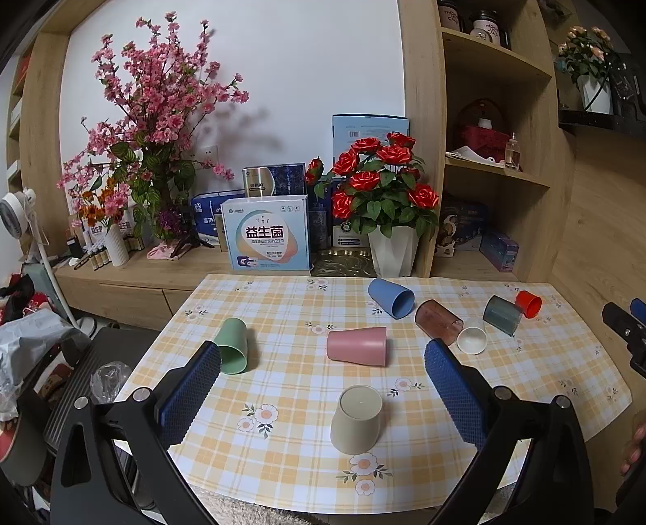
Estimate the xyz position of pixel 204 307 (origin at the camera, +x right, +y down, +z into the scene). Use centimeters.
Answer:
(-30.8, 11.5, 59.6)

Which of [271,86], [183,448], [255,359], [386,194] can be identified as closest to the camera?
[183,448]

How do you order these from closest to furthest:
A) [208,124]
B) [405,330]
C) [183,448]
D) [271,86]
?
[183,448]
[405,330]
[271,86]
[208,124]

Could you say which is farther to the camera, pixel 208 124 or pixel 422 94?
pixel 208 124

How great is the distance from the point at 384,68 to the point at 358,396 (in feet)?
3.360

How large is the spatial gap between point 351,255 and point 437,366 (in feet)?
2.646

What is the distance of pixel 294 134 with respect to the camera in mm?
883

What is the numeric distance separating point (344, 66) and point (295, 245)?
2.324ft

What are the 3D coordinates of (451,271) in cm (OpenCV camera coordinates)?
(44.3, 2.9, 78.8)

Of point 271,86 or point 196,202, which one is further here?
point 196,202

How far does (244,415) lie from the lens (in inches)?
13.23

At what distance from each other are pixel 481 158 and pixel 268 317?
767 mm

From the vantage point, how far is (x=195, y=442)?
0.277m

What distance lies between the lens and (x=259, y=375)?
0.415 meters

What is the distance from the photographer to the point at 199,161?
87.8 cm

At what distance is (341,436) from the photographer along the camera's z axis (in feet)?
0.867

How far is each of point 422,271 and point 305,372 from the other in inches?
18.35

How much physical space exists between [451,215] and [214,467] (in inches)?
37.59

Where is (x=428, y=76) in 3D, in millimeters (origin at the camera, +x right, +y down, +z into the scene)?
(291, -515, 508)

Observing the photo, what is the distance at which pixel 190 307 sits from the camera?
1.946 feet

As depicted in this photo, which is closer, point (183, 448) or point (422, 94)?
point (183, 448)

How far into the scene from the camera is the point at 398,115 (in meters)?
0.809

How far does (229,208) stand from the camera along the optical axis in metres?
0.735
